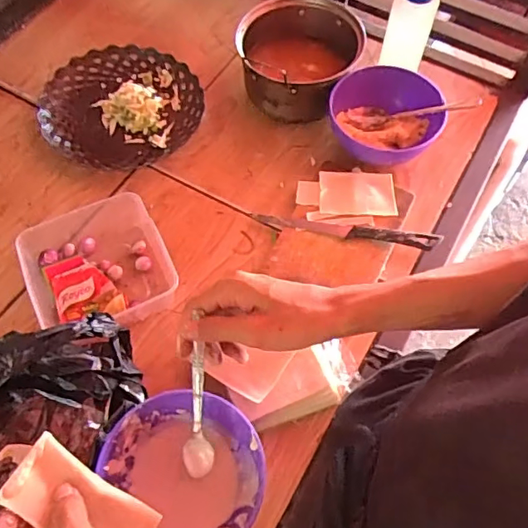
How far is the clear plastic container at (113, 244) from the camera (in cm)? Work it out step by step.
Endpoints: (28, 295), (165, 244)
Real span ≈ 17.6 cm
Apparent span = √((165 - 28)² + (295 - 244)²) = 146 px
Focal length ≈ 530 px
Distance from the camera = focal length · real span / apparent span = 530 · 17.6 / 146 = 63.9 cm
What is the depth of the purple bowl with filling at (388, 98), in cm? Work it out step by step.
Endpoints: (328, 113), (448, 113)
Real span ≈ 16.5 cm
Apparent span = 448 - 328 = 120 px
Distance from the camera = focal length · real span / apparent span = 530 · 16.5 / 120 = 72.9 cm
